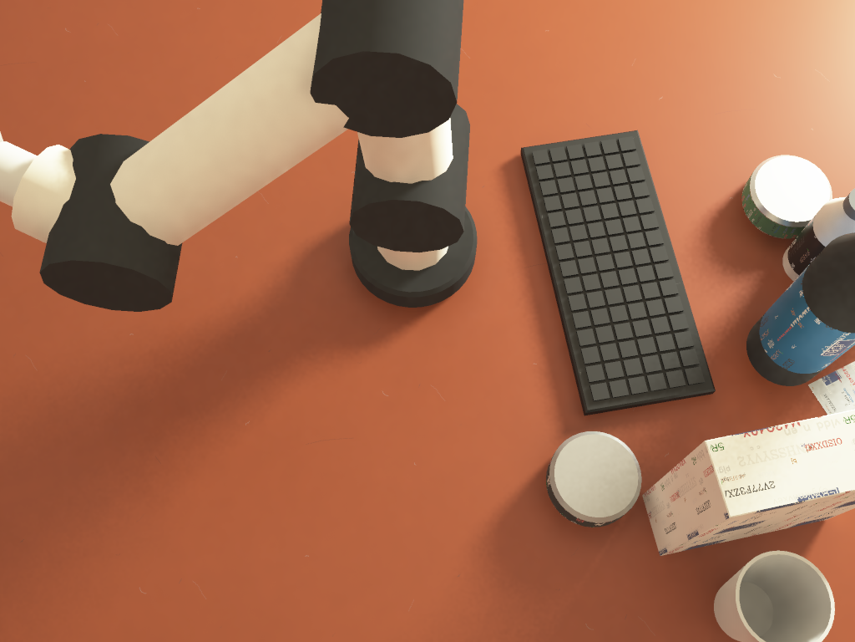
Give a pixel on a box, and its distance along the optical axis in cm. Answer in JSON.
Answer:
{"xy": [756, 483], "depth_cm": 67.2}

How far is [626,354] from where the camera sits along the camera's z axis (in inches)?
36.07

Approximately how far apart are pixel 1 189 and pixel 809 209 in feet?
2.491

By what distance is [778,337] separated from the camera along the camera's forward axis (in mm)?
859

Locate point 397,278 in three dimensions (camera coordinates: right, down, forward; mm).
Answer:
(-29, -42, 926)

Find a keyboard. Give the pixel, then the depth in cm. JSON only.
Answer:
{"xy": [614, 274], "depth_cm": 94.7}

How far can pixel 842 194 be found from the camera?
100.0 cm

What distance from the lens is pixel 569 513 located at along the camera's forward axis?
33.35 inches

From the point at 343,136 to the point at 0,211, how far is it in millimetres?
374

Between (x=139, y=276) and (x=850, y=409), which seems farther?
(x=850, y=409)

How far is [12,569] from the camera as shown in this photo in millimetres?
857

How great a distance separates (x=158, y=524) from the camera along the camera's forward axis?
0.872m

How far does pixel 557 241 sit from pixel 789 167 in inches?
10.09

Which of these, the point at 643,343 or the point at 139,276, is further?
the point at 643,343

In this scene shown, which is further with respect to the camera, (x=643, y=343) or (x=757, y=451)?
(x=643, y=343)

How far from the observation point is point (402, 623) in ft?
2.758

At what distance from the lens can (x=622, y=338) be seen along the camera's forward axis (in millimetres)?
922

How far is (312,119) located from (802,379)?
1.794 feet

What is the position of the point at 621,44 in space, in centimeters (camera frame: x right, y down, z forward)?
(22.3, -31.8, 107.1)
